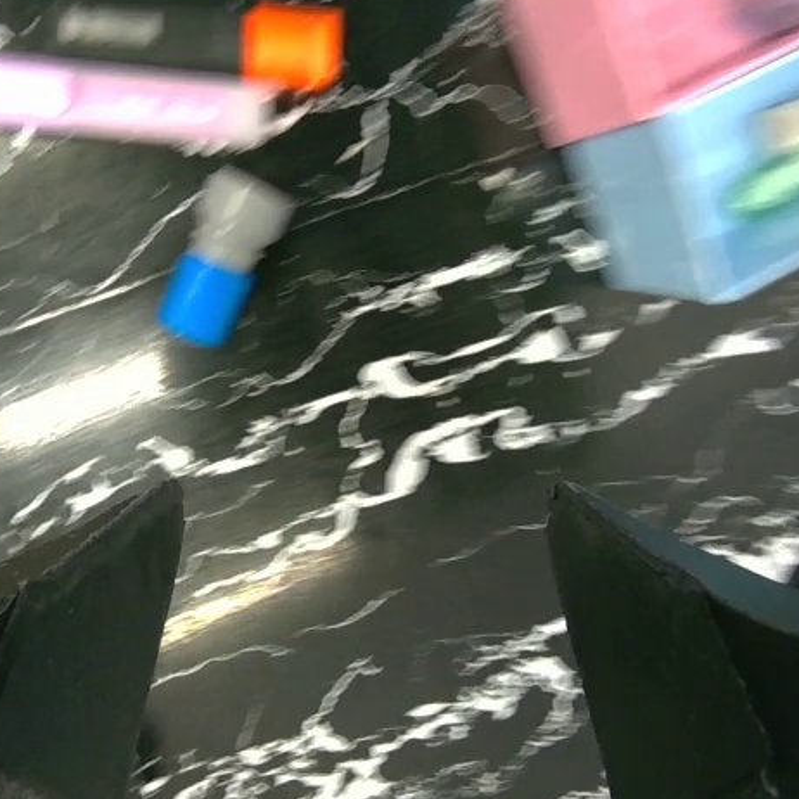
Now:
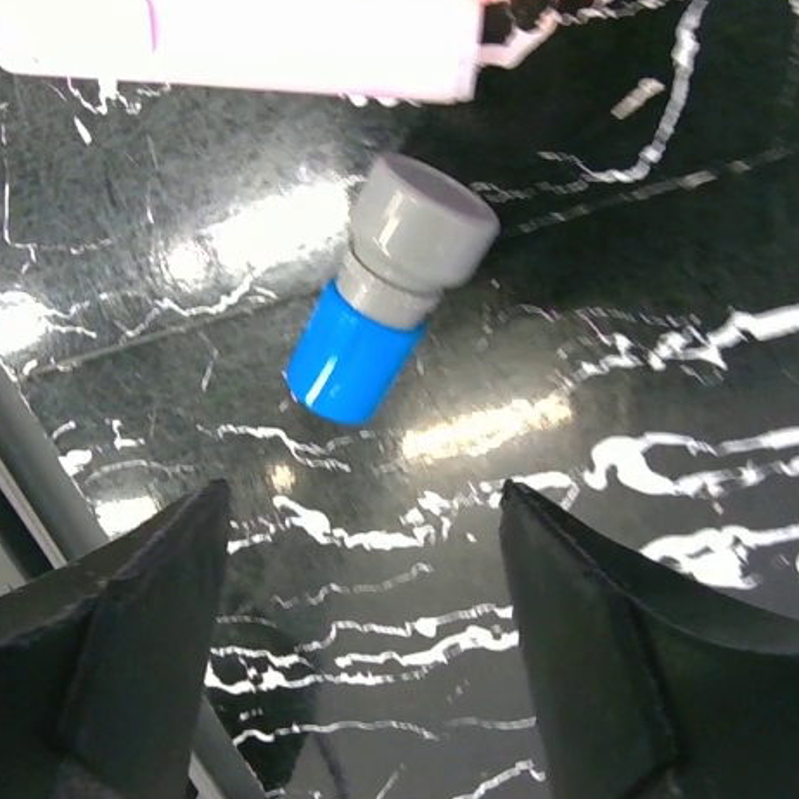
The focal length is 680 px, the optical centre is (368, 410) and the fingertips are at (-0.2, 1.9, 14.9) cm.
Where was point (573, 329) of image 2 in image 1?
[336, 289]
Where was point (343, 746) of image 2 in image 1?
[207, 688]
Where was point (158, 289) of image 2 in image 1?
[49, 280]
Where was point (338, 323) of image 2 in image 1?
[197, 271]
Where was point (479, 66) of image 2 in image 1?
[264, 131]
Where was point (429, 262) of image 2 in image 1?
[255, 228]
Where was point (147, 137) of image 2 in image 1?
[48, 171]
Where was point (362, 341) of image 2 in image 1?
[214, 284]
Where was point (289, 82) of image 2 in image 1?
[154, 131]
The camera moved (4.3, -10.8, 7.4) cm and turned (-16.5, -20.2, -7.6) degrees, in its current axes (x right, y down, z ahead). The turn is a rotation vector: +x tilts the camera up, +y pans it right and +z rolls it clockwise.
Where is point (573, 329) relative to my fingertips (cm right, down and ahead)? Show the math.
Match in image 1: (336, 289)
Lens distortion: small
Corrected for the turn = (336, 289) rotated by (16.5, 20.2, 7.6) degrees = (628, 69)
Disparity in y = 69 - 329 = -260 px
Pixels from centre = 69 - 410 = -341 px
Depth = (focal length × move down - pixels from centre × move ahead) / disparity = (680 × (-10.8) - (-341) × 7.4) / (-260) = (-7344 - (-2523.4)) / (-260) = -4820.6 / (-260) = 18.5 cm
Right of the camera = (x - centre x) × depth / focal length = (573 - 368) × 18.5 / 680 = 5.6 cm
Down from the camera = (y - centre y) × depth / focal length = (329 - 410) × 18.5 / 680 = -2.2 cm
From the fingertips = (right, down, depth) - fingertips = (5.6, -2.2, 18.5) - (-0.2, 1.9, 14.9) = (5.8, -4.1, 3.6) cm
Between the fingers? no
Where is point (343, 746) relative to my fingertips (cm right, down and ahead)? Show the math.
Match in image 1: (207, 688)
Lens distortion: small
Corrected for the turn = (207, 688) rotated by (16.5, 20.2, 7.6) degrees = (434, 467)
Disparity in y = 467 - 746 = -279 px
Pixels from centre = 467 - 410 = 57 px
Depth = (focal length × move down - pixels from centre × move ahead) / disparity = (680 × (-10.8) - 57 × 7.4) / (-279) = (-7344 - 421.8) / (-279) = -7765.8 / (-279) = 27.8 cm
Right of the camera ≈ -1.0 cm
Down from the camera ≈ 13.9 cm
From the fingertips = (right, down, depth) - fingertips = (-1.0, 13.9, 27.8) - (-0.2, 1.9, 14.9) = (-0.8, 12.0, 12.9) cm
Between the fingers? no
